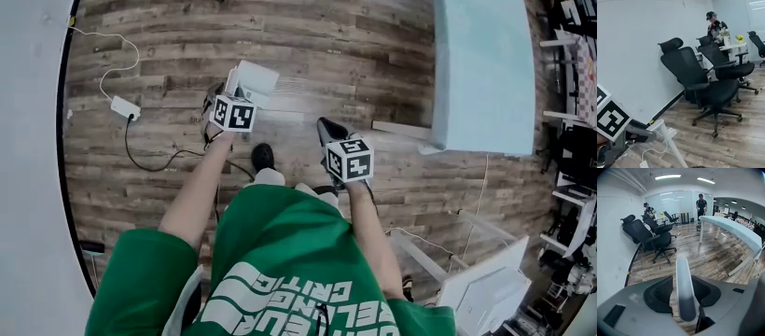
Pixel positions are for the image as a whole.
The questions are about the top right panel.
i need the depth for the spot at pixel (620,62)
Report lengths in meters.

1.65

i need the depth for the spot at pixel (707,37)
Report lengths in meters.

1.92

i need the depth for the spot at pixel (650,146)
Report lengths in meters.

1.37

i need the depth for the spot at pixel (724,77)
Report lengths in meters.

1.61

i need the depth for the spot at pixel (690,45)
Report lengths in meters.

2.88

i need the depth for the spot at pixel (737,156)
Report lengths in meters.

0.79

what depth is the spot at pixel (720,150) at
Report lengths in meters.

0.92

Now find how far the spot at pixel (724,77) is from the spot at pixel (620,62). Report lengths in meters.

1.56

